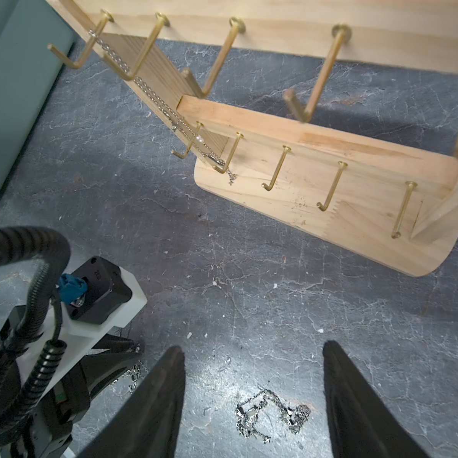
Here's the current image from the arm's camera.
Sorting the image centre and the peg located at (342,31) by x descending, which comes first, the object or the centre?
the object
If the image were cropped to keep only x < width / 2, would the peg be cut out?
yes
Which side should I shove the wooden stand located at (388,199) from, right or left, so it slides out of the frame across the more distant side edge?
right
